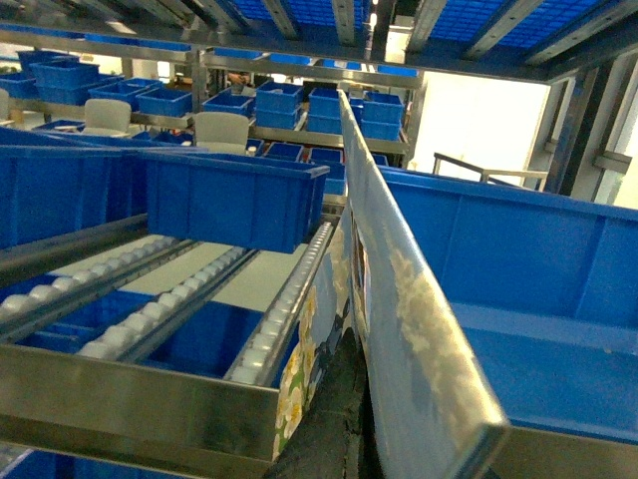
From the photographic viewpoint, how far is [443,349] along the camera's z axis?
6.1cm

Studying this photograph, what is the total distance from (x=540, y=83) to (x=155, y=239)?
0.997 metres

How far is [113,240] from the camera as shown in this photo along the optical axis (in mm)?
770

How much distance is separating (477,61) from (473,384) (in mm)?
1128

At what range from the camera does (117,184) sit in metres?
0.797

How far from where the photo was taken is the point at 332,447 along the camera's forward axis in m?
0.062

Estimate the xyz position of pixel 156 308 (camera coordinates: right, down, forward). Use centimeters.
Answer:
(-21.4, 7.4, 50.1)

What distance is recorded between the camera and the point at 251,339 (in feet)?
1.525

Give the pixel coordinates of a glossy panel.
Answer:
[399,300]

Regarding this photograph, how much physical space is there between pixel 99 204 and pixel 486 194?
684 millimetres

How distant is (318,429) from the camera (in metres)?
0.065

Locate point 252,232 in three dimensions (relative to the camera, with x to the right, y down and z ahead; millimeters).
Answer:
(-149, -35, 809)

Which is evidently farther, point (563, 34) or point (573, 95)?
point (573, 95)

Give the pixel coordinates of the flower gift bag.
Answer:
(297, 384)

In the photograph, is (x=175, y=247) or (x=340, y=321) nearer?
(x=340, y=321)

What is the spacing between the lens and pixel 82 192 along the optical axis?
2.319 feet

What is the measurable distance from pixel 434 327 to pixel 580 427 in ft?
1.152

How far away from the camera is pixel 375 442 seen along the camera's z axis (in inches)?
2.64

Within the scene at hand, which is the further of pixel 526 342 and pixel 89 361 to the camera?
pixel 526 342
